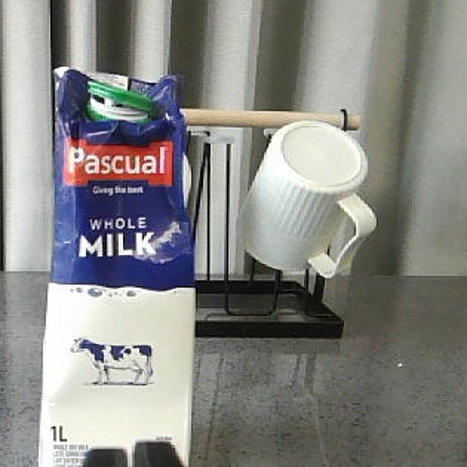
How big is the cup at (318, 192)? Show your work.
True size: about 11.6 cm
Edge pixels: (285, 270), (345, 132)
Size in the image = sqrt((345 - 285)^2 + (270 - 132)^2) = 150 px
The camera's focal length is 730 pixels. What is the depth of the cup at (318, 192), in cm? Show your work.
Distance from the camera = focal length * true size / size in the image = 730 * 11.6 / 150 = 56.5 cm
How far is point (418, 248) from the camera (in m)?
0.812
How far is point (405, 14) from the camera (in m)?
0.746
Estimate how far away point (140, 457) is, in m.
0.110
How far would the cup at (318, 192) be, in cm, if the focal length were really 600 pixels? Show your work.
Distance from the camera = focal length * true size / size in the image = 600 * 11.6 / 150 = 46.4 cm
